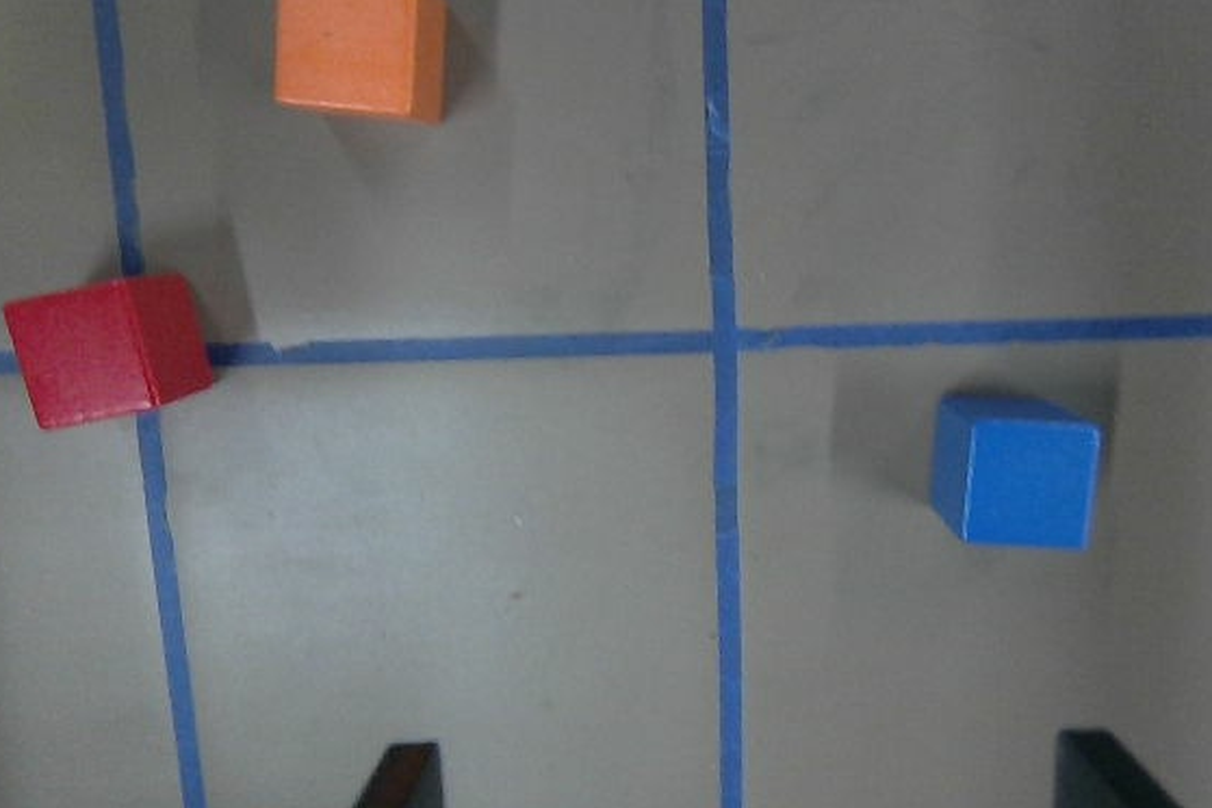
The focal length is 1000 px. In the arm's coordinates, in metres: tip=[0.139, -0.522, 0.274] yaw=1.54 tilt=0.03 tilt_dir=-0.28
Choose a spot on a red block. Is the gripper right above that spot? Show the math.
Red block: pixel (111, 349)
Where the gripper would land: (702, 452)
Offset right in the image ≈ -0.222 m
Offset up in the image ≈ 0.052 m
Image right, in the arm's axes = (cos(yaw), sin(yaw)) = (cos(1.54), sin(1.54)) = (0.031, 1.000)
Image up, in the arm's axes = (-sin(yaw), cos(yaw)) = (-1.000, 0.031)
Move = offset right · image right + offset up · image up = -0.222 · (0.031, 1.000) + 0.052 · (-1.000, 0.031) = (-0.059, -0.220) m
Goal = tip + move = (0.139, -0.522) + (-0.059, -0.220) = (0.080, -0.742) m
Distance to move = √((-0.059)² + (-0.220)²) = 0.228 m
Lined up (within 0.02 m)? 0.228 ≥ 0.02, so no
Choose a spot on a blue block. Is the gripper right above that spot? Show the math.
Blue block: pixel (1017, 460)
Where the gripper would land: (702, 452)
Offset right in the image ≈ 0.120 m
Offset up in the image ≈ 0.005 m
Image right, in the arm's axes = (cos(yaw), sin(yaw)) = (cos(1.54), sin(1.54)) = (0.031, 1.000)
Image up, in the arm's axes = (-sin(yaw), cos(yaw)) = (-1.000, 0.031)
Move = offset right · image right + offset up · image up = 0.120 · (0.031, 1.000) + 0.005 · (-1.000, 0.031) = (-0.001, 0.120) m
Goal = tip + move = (0.139, -0.522) + (-0.001, 0.120) = (0.138, -0.402) m
Distance to move = √((-0.001)² + 0.120²) = 0.120 m
Lined up (within 0.02 m)? 0.120 ≥ 0.02, so no
